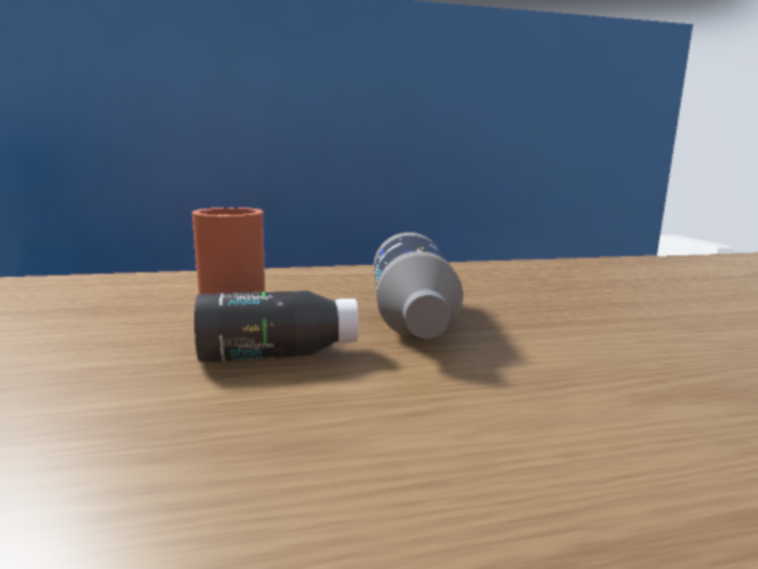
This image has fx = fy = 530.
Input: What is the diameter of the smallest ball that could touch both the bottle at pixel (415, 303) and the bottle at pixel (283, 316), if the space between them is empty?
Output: 2.1 cm.
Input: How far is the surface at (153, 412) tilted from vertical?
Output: 90 deg.
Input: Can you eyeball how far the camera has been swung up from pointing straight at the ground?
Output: 75 deg.
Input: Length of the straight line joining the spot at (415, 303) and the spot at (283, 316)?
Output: 8.5 cm.
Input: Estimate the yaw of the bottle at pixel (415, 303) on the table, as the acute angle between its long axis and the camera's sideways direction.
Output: 88 deg.
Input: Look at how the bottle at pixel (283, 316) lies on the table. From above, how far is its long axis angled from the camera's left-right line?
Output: 12 deg.
